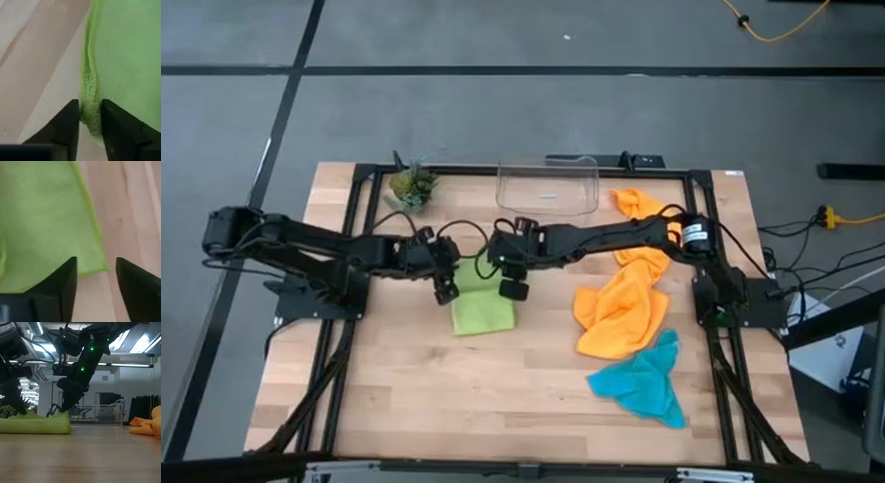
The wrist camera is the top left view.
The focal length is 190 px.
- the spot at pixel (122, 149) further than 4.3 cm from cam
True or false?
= True.
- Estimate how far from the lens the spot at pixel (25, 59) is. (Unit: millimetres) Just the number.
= 168
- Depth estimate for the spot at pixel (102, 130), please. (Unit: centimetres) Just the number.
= 9.9
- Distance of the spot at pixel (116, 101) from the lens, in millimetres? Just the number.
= 132
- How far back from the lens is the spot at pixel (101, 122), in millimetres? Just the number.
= 99
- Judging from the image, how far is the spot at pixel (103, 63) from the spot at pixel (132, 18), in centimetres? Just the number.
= 4.5
